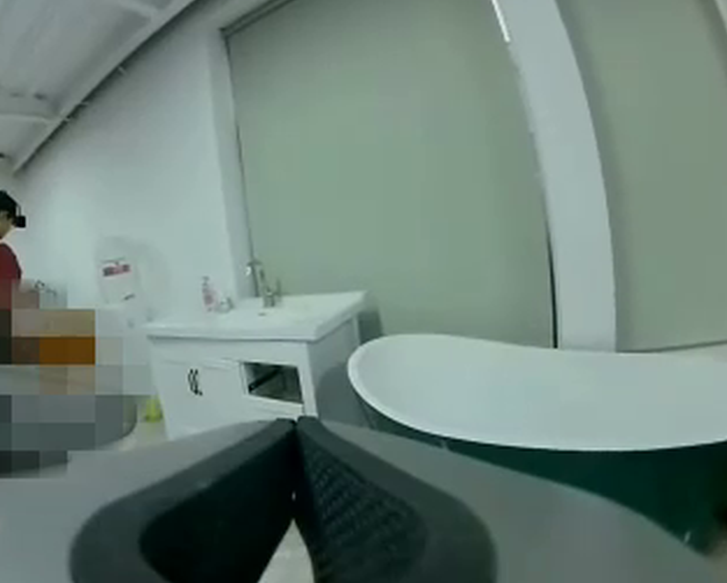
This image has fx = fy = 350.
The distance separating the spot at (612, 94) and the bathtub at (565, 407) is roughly 1.2 m.
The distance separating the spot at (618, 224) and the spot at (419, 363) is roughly 1.0 m.
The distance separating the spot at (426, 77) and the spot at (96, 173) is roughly 2.7 m.
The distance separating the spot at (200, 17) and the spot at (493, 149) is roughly 1.9 m.
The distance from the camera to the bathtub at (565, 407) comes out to 1.2 m.
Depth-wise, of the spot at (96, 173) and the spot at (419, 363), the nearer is the spot at (419, 363).
